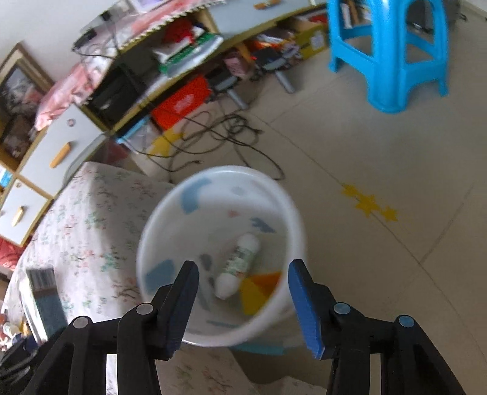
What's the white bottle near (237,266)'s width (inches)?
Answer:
1.3in
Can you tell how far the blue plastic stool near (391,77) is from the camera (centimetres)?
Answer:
37.0cm
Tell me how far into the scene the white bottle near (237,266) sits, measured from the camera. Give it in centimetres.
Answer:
28.0cm
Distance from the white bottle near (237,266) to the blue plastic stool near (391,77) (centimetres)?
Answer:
59.3cm
